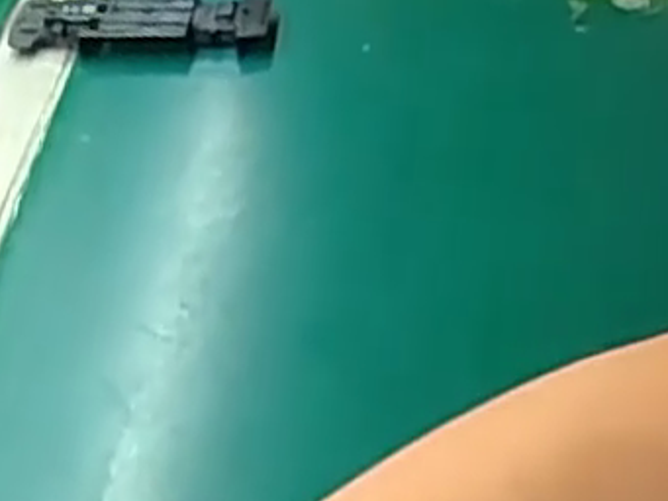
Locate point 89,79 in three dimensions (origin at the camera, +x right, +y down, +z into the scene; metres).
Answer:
(-0.115, -0.080, 0.630)

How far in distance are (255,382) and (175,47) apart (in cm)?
22.7

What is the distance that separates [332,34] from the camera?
0.67m

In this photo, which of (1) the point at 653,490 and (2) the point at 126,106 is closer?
(1) the point at 653,490

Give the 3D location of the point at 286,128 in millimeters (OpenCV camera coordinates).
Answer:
(-21, -54, 595)

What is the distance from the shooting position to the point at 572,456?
11.88 inches

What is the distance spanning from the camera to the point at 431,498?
291 mm

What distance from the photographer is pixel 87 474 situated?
0.44 meters

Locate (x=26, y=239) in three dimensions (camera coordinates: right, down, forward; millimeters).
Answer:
(-123, -4, 538)

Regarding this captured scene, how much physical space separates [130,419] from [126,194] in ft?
0.43

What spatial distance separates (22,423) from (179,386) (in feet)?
0.18

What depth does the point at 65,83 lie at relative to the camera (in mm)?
627

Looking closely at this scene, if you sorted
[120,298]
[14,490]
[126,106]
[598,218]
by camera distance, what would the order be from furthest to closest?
[126,106] → [598,218] → [120,298] → [14,490]

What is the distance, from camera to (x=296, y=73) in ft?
2.08

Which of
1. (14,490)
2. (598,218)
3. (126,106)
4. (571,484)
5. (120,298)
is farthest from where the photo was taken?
(126,106)

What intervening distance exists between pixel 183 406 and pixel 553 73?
254 millimetres

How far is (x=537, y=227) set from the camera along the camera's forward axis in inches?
21.55

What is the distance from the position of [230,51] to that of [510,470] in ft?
1.24

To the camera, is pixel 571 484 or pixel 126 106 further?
pixel 126 106

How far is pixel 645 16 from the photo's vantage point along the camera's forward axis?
64.5 centimetres

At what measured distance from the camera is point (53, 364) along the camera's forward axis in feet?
1.56

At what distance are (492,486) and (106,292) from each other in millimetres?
246

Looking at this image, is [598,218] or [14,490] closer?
[14,490]
